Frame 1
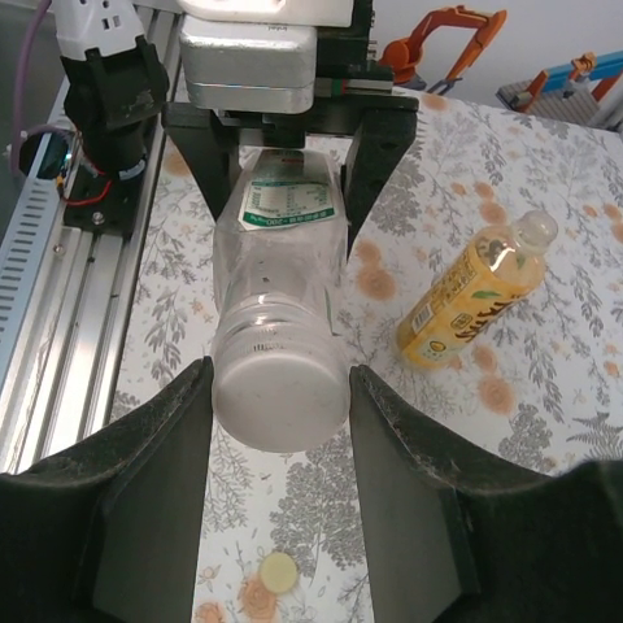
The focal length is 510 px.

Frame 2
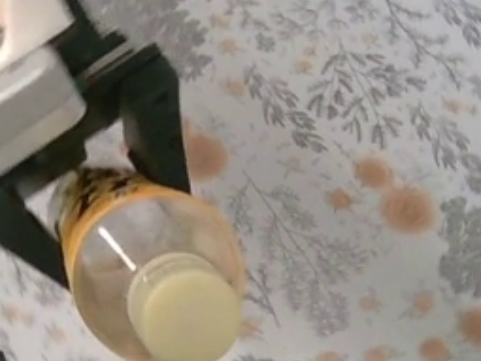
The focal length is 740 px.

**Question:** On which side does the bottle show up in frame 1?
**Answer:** right

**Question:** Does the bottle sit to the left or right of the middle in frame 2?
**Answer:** left

